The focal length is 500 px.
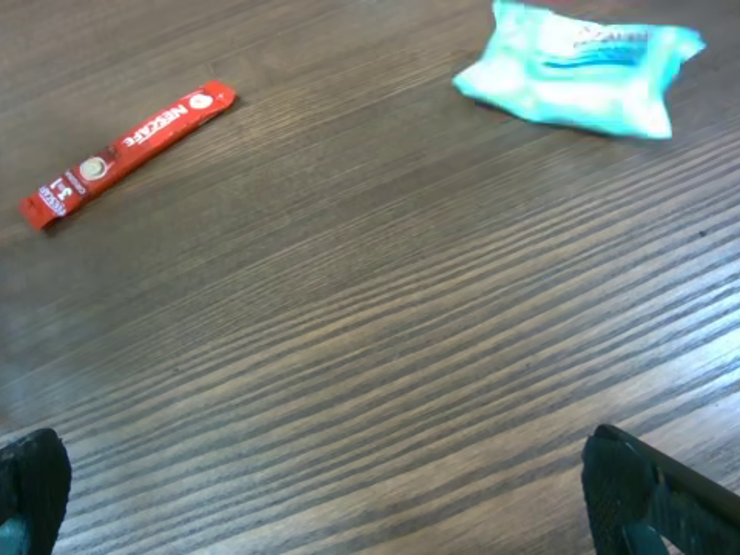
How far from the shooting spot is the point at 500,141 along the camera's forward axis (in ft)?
1.020

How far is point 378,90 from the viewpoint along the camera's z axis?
1.116 ft

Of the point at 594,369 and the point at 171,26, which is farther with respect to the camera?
the point at 171,26

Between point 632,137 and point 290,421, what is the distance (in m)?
0.255

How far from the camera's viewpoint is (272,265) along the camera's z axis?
27.3 centimetres

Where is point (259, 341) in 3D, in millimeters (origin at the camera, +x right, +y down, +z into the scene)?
(-56, 33, 251)

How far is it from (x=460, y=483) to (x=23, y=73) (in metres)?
0.434

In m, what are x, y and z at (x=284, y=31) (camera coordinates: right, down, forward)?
(-0.066, -0.189, 0.380)

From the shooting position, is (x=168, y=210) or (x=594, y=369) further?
(x=168, y=210)

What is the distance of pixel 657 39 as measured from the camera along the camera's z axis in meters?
0.290

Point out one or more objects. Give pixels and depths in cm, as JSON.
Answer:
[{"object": "red stick packet", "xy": [128, 154], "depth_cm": 31.0}, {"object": "blue-green packet", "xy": [581, 70], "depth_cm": 29.6}]

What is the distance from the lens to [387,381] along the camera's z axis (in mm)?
239

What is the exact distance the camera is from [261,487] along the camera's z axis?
0.217 m

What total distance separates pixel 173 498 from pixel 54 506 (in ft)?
0.481

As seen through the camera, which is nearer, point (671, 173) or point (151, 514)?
point (151, 514)

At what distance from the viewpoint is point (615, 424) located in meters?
0.226

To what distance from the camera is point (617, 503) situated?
0.271 ft

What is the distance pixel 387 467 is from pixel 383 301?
82 mm
